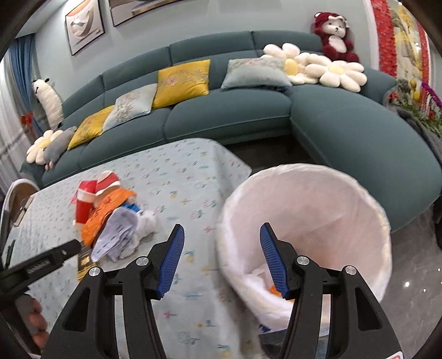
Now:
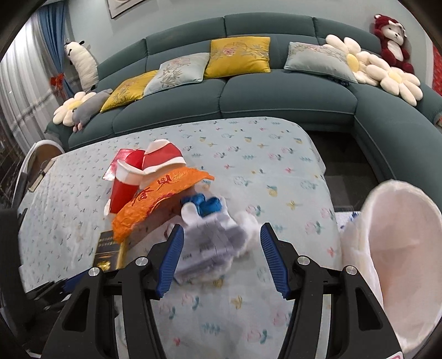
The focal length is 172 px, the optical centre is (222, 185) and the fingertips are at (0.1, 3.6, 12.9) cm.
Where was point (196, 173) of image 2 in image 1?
[125, 192]
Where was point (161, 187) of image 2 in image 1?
[105, 206]
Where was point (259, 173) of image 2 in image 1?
[167, 184]
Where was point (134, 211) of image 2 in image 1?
[92, 224]
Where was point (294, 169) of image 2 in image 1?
[193, 176]
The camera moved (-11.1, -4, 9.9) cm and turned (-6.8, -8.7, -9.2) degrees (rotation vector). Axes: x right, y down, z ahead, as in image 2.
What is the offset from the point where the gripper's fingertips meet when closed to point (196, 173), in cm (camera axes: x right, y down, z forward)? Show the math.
In image 1: (125, 192)
Lens distortion: too large to triangulate
Estimated depth ≈ 21.5 cm
Right of the camera = (x - centre x) * depth / focal length = (196 - 222) * 21.5 / 172 = -3.2 cm
Down from the camera = (y - centre y) * depth / focal length = (173 - 185) * 21.5 / 172 = -1.5 cm
Offset = (right, down, depth) - fingertips = (-3.2, -1.5, 21.5) - (0.1, 3.6, 12.9) = (-3.3, -5.1, 8.6) cm
Between the fingers? no
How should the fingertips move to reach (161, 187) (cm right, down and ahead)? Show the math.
In image 1: (105, 206)
Lens distortion: too large to triangulate
Estimated depth ≈ 19.8 cm
Right of the camera ≈ -7.3 cm
Down from the camera ≈ 0.2 cm
Offset = (right, down, depth) - fingertips = (-7.3, 0.2, 19.8) - (0.1, 3.6, 12.9) = (-7.4, -3.4, 6.9) cm
Between the fingers? no
